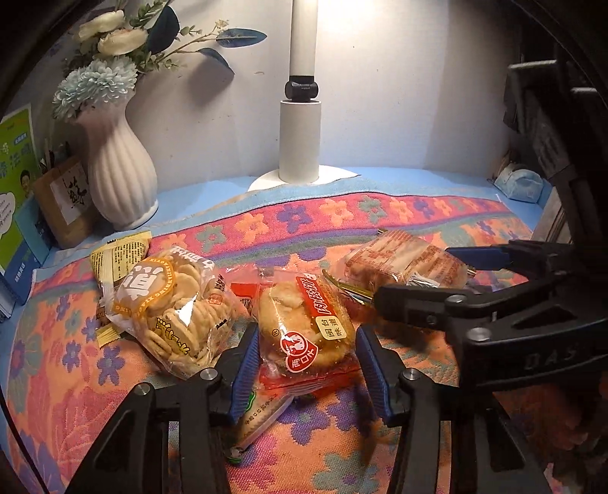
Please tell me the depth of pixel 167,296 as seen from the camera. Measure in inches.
4 in
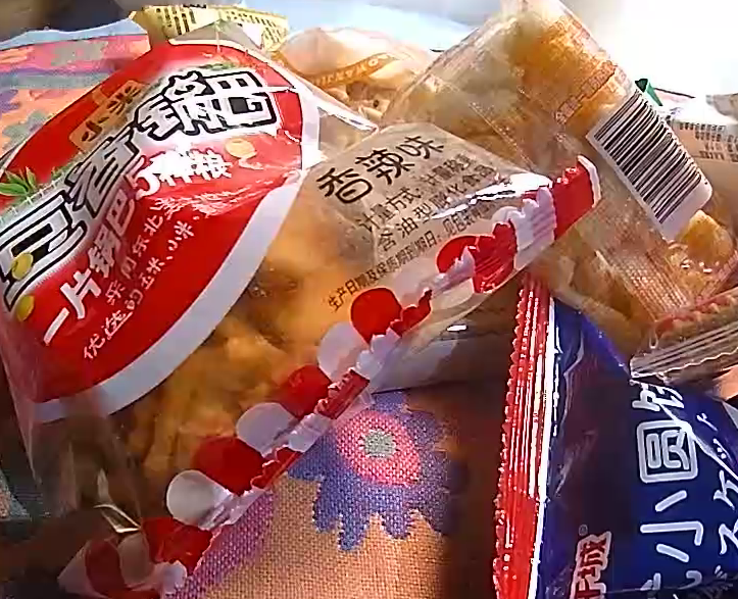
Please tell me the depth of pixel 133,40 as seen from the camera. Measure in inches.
10 in
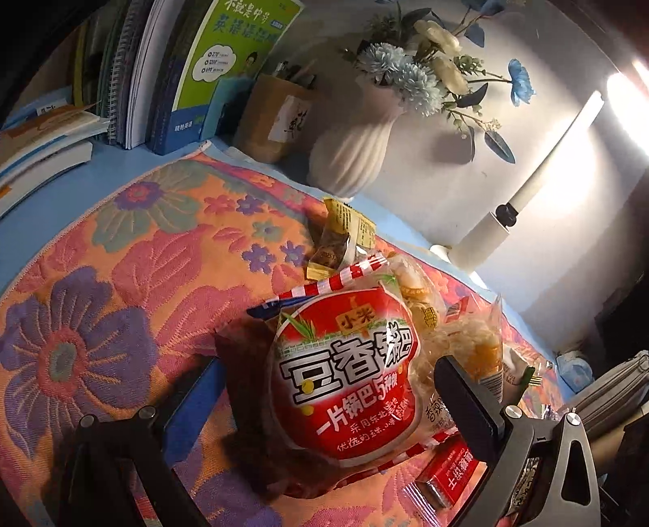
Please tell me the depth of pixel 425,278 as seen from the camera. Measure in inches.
7 in
